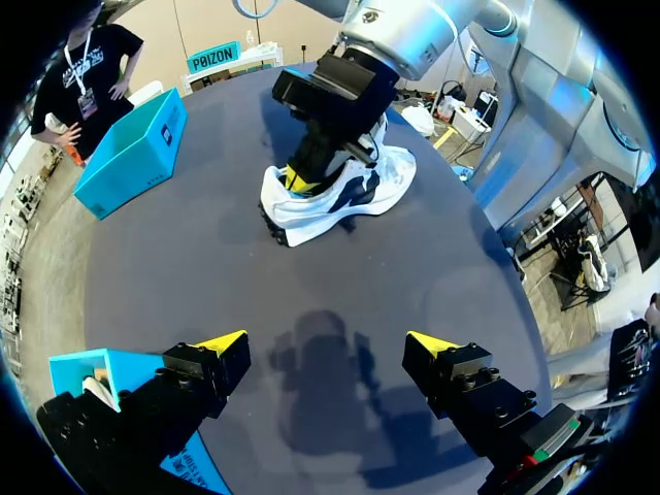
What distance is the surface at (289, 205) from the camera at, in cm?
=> Roughly 26.9 cm.
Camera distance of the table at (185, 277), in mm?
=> Its depth is about 308 mm.
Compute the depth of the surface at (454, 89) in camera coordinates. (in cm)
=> Looks like 163.8 cm.
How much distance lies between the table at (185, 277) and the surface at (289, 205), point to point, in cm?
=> Best guess: 22.0 cm.
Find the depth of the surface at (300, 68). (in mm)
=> It's 706 mm away.
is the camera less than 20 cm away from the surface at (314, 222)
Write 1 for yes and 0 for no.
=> 0
